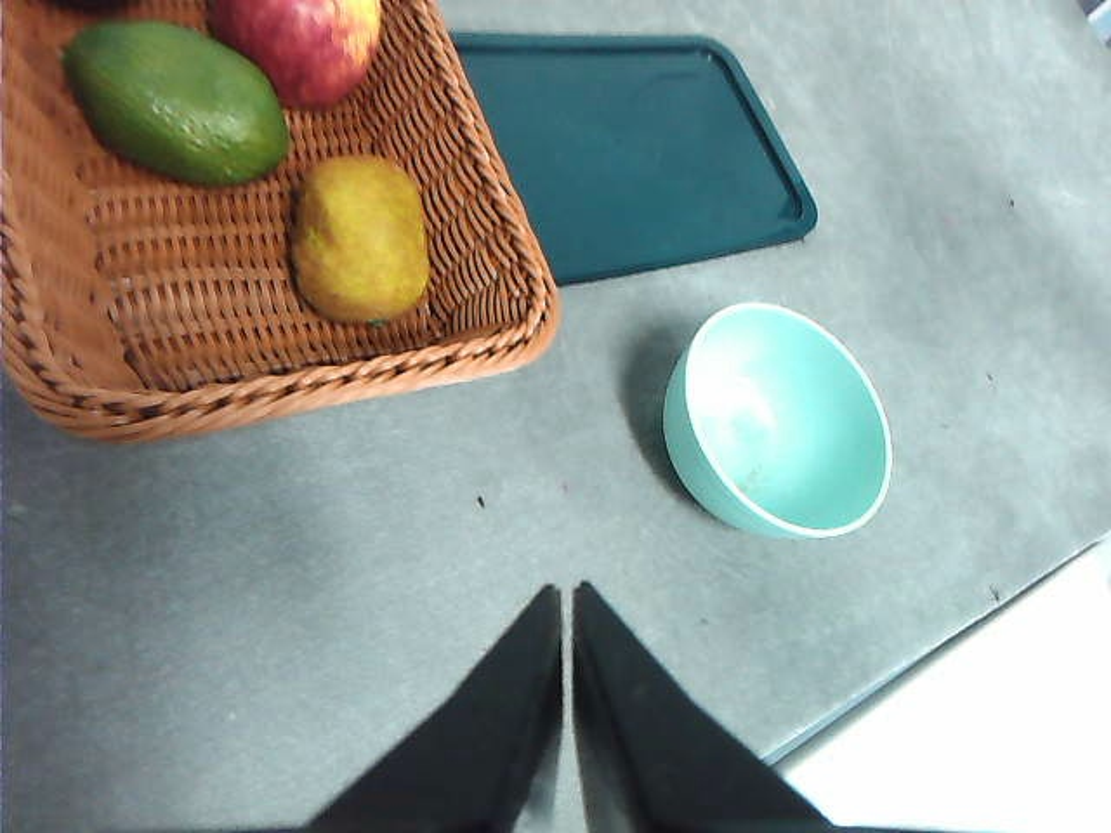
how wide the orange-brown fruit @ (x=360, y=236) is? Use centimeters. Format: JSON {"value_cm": 5.4}
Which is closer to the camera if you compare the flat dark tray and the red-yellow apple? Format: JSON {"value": "red-yellow apple"}
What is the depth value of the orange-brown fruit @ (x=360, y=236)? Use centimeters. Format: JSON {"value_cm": 31.3}
